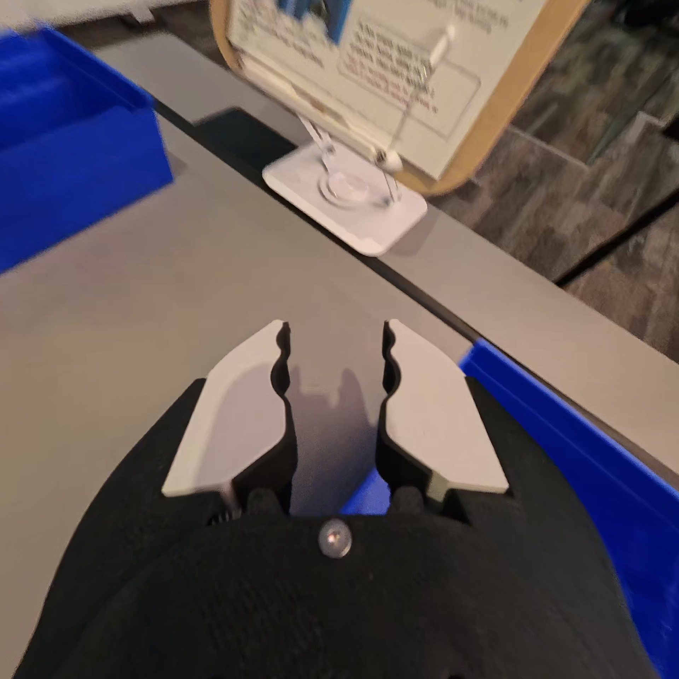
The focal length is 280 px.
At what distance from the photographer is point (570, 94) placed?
2511 millimetres

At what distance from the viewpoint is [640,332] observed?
1361 mm

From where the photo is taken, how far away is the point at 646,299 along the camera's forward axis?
1.468 m

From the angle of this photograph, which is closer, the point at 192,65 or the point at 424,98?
the point at 424,98

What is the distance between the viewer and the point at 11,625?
20.3 centimetres

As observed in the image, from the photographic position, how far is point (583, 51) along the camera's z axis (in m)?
3.053

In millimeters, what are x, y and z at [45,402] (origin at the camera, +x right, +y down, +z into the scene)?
(-277, 60, 268)

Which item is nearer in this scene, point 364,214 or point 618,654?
point 618,654

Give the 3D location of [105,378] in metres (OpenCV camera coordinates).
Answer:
(-0.234, 0.039, 0.285)

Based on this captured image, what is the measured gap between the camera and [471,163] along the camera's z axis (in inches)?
9.74

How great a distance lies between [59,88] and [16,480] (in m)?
0.507

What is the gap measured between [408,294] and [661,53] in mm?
5745

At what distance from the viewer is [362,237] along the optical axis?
409mm

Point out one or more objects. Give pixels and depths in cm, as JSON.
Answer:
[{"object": "grey table", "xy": [184, 294], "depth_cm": 33.7}]

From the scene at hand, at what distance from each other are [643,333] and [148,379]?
1.966 meters

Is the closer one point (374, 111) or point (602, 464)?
point (602, 464)

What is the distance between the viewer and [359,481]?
0.900 ft

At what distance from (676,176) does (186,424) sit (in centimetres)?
346.5
